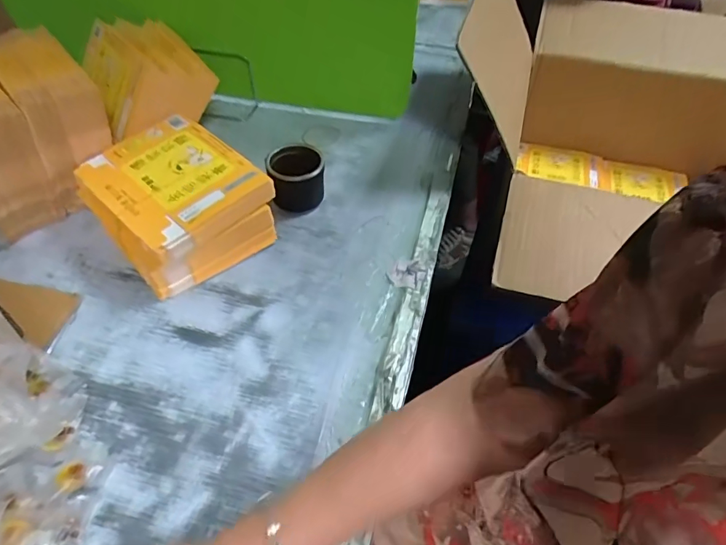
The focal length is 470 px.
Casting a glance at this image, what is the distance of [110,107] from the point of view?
56.9 cm

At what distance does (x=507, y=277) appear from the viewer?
0.502m

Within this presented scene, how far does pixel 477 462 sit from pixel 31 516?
321 millimetres

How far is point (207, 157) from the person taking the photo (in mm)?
511

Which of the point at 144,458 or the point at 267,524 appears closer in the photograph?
the point at 267,524

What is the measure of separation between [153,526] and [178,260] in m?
0.230

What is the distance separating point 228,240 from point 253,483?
0.240 metres

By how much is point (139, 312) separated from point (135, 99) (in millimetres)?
244

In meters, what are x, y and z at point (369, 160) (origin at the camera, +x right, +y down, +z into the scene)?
(0.009, -0.150, 0.635)

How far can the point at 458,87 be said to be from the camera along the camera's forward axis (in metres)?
0.726

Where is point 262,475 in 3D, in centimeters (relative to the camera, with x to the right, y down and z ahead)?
(-8.0, 16.2, 37.9)

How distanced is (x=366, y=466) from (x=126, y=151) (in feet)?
1.395

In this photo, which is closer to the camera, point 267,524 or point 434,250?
point 267,524

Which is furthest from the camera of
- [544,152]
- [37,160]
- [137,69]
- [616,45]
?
[544,152]

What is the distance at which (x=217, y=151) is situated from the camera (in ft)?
1.701

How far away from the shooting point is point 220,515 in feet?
1.179

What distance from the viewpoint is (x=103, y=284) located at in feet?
1.626

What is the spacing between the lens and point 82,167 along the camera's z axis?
20.02 inches

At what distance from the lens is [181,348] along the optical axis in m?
0.451

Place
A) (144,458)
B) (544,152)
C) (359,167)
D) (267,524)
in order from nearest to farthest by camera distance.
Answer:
1. (267,524)
2. (144,458)
3. (359,167)
4. (544,152)

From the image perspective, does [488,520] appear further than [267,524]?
Yes

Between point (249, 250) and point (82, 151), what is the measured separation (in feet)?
0.691

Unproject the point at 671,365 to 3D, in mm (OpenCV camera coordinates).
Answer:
(127, 38, 192)
